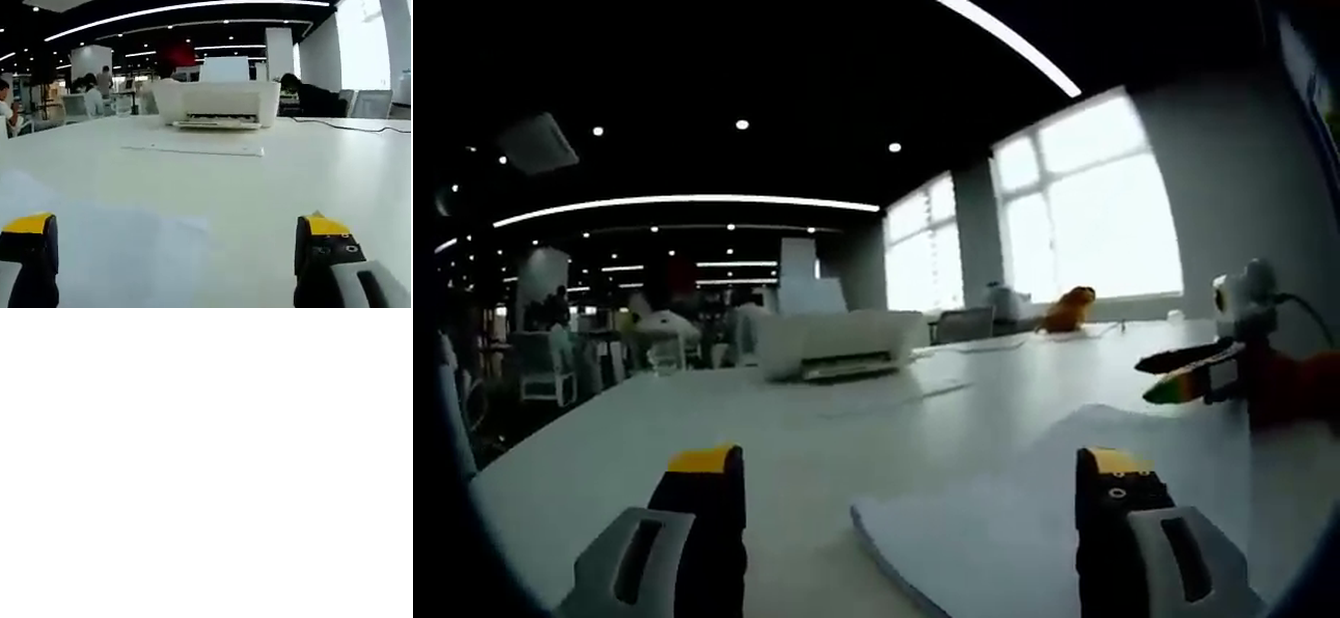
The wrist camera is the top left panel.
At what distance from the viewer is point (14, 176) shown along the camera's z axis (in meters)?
0.253

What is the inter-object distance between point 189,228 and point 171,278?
63mm

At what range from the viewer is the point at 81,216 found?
7.59 inches

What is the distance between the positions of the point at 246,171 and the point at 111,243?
224 millimetres

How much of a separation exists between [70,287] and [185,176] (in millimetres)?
226

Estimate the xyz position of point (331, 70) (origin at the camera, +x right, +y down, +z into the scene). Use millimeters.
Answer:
(2812, -1672, 3938)

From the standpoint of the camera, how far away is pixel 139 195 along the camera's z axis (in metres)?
0.253

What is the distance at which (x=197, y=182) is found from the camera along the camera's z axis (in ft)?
0.971

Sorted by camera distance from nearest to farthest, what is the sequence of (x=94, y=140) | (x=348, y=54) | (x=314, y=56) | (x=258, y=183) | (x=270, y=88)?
(x=258, y=183) < (x=94, y=140) < (x=270, y=88) < (x=348, y=54) < (x=314, y=56)

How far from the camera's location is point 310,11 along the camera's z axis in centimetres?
383.4

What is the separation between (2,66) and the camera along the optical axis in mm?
3747

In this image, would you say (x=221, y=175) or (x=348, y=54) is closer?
(x=221, y=175)

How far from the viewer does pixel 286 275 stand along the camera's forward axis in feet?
0.427

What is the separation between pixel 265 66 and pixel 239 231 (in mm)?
5883

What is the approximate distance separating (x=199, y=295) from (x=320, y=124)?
30.29 inches

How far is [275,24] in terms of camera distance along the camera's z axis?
466.1 cm

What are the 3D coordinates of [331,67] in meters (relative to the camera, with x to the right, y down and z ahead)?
(2.823, -1.720, 3.935)

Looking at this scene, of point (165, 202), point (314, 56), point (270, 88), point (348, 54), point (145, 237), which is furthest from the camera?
point (314, 56)

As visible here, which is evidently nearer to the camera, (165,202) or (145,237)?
(145,237)

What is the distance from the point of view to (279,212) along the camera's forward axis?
21.6 centimetres

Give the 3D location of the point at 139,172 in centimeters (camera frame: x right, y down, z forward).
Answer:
(-10.0, 3.0, 32.5)

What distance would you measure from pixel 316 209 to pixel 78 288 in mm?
228
